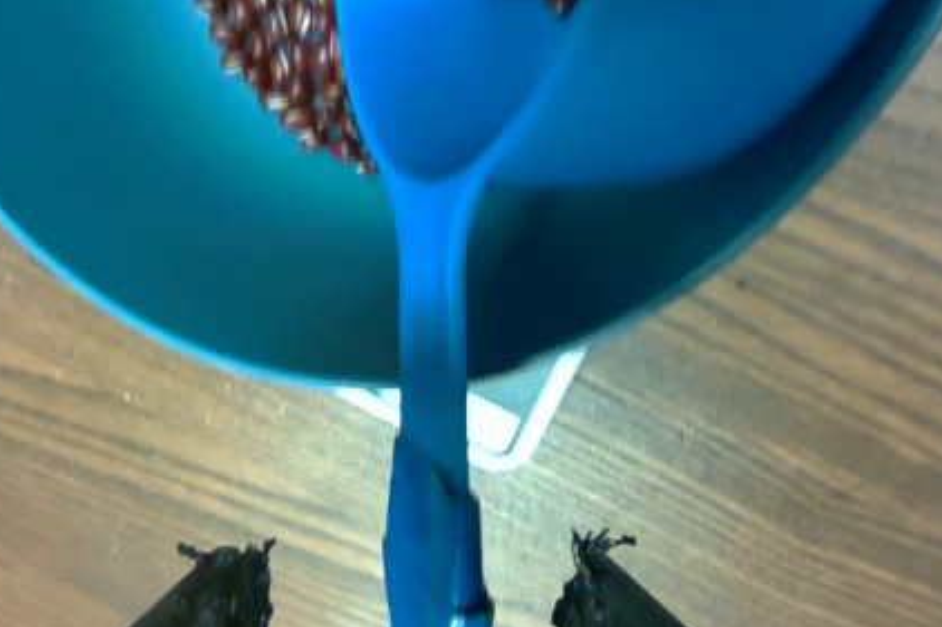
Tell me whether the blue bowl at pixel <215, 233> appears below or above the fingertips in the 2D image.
Above.
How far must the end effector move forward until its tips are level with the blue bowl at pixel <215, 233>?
Approximately 72 millimetres.
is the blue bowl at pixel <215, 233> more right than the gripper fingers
No
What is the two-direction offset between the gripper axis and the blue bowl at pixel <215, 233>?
Left by 44 millimetres / up by 26 millimetres.
